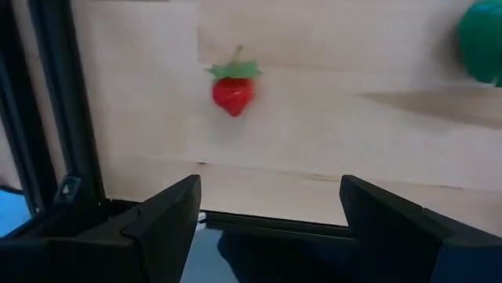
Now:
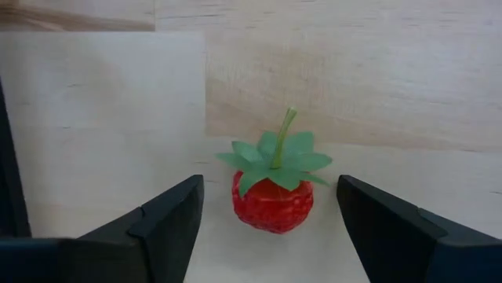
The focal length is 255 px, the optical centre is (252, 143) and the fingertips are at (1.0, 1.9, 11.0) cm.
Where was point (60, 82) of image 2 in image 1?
[112, 33]
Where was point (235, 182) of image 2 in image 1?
[212, 83]
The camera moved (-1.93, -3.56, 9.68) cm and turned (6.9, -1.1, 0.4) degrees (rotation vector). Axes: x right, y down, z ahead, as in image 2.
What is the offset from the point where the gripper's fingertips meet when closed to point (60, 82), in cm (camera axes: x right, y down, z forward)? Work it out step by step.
In image 1: (112, 33)
Lens distortion: small
Without the rotation = (112, 33) rotated by (-6.9, 1.1, -0.4) degrees = (123, 70)
Parallax in x = 123 - 60 = 63 px
Pixels from centre = 123 - 252 = -129 px
Depth = (focal length × move right - pixels from centre × move ahead) / parallax = (255 × (-1.93) - (-129) × 9.68) / 63 = (-492.15 - (-1248.72)) / 63 = 756.57 / 63 = 12.0 cm
Right of the camera ≈ -9.2 cm
Down from the camera ≈ -2.9 cm
Offset = (right, down, depth) - fingertips = (-9.2, -2.9, 12.0) - (1.0, 1.9, 11.0) = (-10.2, -4.8, 1.0) cm
Between the fingers? no
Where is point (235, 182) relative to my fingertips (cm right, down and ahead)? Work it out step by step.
In image 1: (212, 83)
Lens distortion: small
Without the rotation = (212, 83) rotated by (-6.9, 1.1, -0.4) degrees = (217, 115)
Parallax in y = 115 - 182 = -67 px
Pixels from centre = 115 - 143 = -28 px
Depth = (focal length × move down - pixels from centre × move ahead) / parallax = (255 × (-3.56) - (-28) × 9.68) / (-67) = (-907.8 - (-271.04)) / (-67) = -636.76 / (-67) = 9.5 cm
Right of the camera = (x - centre x) × depth / focal length = (235 - 252) × 9.5 / 255 = -0.6 cm
Down from the camera = (y - centre y) × depth / focal length = (182 - 143) × 9.5 / 255 = 1.5 cm
Offset = (right, down, depth) - fingertips = (-0.6, 1.5, 9.5) - (1.0, 1.9, 11.0) = (-1.6, -0.4, -1.5) cm
Between the fingers? yes
